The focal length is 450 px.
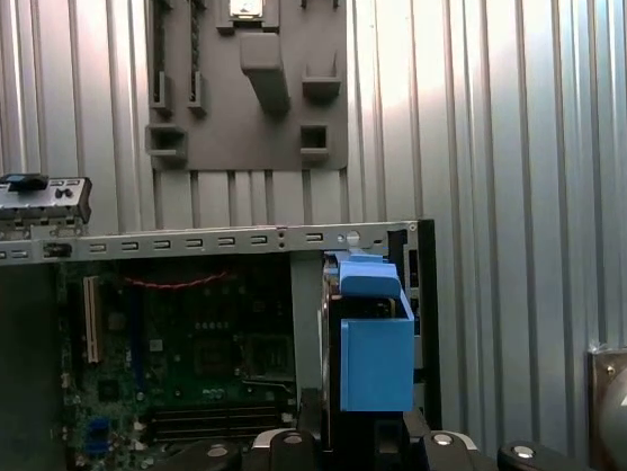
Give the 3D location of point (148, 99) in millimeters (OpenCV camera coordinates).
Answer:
(-176, -144, 478)

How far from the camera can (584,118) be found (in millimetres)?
472

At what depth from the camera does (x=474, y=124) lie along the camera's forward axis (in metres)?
0.47

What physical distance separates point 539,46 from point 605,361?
34.8 cm

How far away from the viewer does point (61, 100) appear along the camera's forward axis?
0.48 metres

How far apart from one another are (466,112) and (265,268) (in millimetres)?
272

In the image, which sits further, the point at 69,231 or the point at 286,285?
the point at 286,285

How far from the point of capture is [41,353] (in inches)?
17.26

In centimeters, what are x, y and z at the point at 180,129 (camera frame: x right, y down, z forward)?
(-13.2, -10.6, 44.6)

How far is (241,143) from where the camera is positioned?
0.47 meters

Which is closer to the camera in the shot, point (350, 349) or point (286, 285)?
point (350, 349)

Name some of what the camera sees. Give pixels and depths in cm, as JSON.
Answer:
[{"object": "flat grey plastic fixture plate", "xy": [251, 62], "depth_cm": 33.0}, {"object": "small perforated metal port plate", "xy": [30, 196], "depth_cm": 34.7}]

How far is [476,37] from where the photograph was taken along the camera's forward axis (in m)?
0.47

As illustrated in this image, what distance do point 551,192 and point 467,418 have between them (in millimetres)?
263

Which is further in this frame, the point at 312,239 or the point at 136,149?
the point at 136,149

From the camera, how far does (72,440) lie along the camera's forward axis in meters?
0.46

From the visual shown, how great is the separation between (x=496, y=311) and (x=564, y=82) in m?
0.26

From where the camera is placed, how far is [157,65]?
1.487 feet
